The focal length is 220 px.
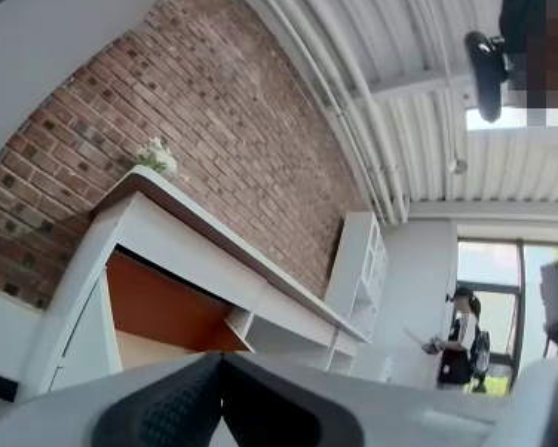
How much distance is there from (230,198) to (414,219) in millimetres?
3032

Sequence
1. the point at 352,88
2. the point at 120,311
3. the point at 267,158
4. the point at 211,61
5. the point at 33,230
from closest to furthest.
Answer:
the point at 120,311 < the point at 33,230 < the point at 211,61 < the point at 267,158 < the point at 352,88

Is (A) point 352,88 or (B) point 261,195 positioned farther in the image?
(A) point 352,88

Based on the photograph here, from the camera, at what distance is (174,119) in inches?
34.50

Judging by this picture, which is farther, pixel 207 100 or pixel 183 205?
pixel 207 100

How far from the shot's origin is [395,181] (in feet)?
8.313

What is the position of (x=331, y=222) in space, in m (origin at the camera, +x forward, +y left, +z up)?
(2.137, -0.492, 0.016)

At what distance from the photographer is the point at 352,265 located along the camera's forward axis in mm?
1940

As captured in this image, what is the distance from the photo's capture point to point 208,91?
3.370ft

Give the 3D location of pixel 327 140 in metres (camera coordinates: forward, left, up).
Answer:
(2.120, -0.469, 0.780)

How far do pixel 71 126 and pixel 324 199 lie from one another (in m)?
1.841

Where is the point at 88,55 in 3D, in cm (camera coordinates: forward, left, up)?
(49.2, 59.9, 60.6)

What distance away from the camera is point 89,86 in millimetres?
577

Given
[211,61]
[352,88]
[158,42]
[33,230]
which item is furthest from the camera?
[352,88]

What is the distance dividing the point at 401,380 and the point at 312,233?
1.941 m

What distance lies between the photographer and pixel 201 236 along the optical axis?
350mm

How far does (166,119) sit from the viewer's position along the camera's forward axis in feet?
2.777

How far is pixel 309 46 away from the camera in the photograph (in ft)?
5.192

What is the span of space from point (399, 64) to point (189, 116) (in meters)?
2.008

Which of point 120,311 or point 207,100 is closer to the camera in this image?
point 120,311

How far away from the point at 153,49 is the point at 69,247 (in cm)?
93.1

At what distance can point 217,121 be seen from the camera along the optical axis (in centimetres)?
107.2

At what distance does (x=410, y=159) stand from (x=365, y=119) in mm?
901
